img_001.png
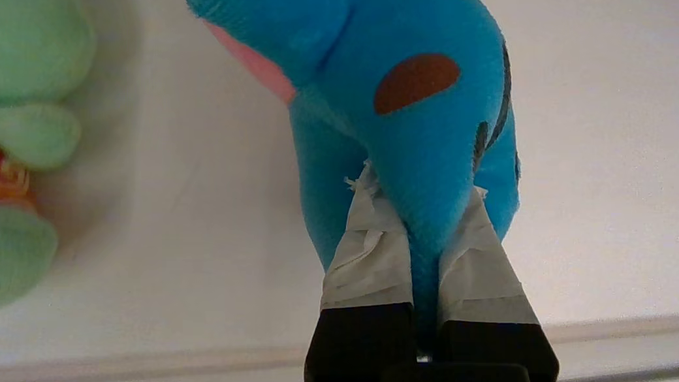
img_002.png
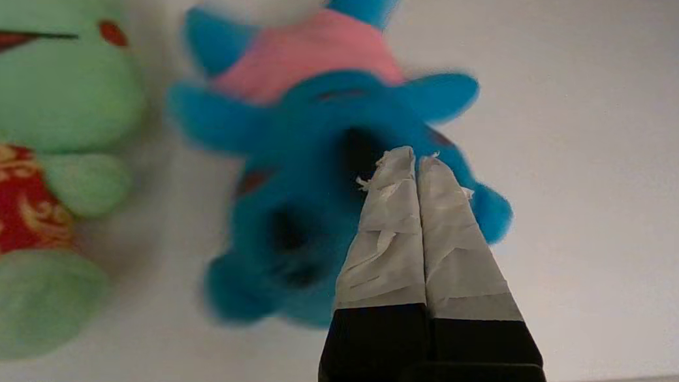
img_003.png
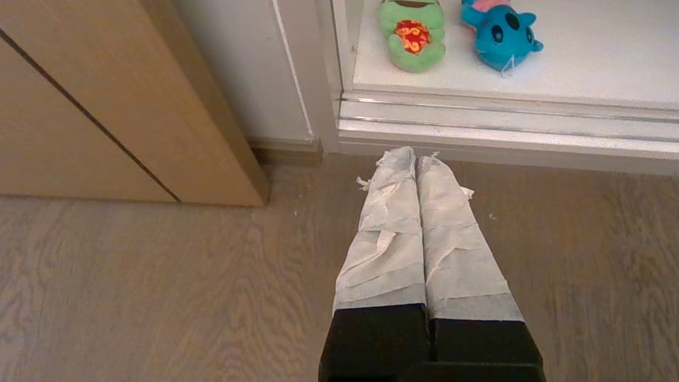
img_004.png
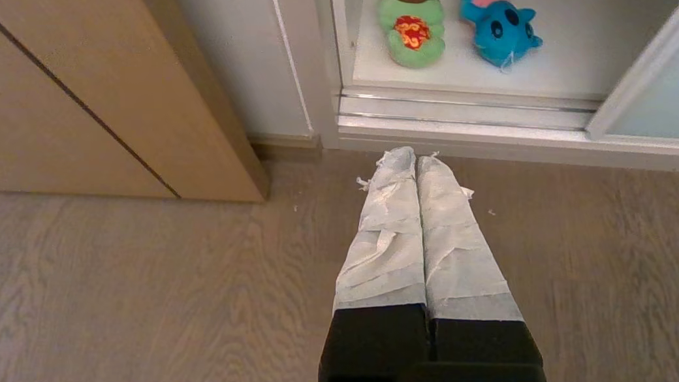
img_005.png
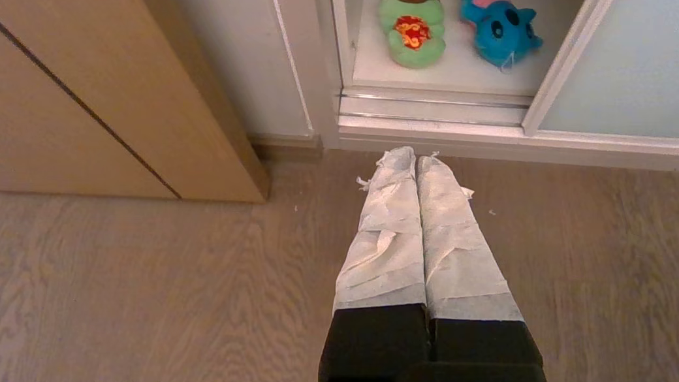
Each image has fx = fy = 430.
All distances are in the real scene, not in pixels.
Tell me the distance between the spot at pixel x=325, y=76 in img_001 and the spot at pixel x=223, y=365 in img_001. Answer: approximately 15.9 centimetres
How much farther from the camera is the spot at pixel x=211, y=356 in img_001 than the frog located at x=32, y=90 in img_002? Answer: 3.9 centimetres
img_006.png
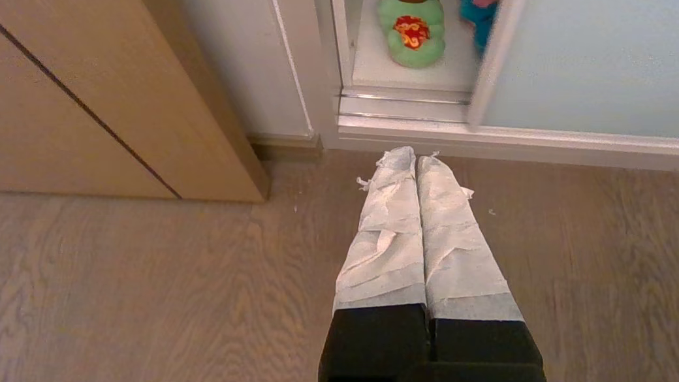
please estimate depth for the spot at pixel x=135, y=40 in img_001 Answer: approximately 24.2 centimetres
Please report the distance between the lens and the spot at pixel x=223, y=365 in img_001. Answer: approximately 21.4 centimetres
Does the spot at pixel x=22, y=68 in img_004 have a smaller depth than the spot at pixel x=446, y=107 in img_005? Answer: yes
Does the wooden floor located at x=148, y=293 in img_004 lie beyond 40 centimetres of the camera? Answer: yes
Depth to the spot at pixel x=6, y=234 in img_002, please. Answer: approximately 16.2 centimetres
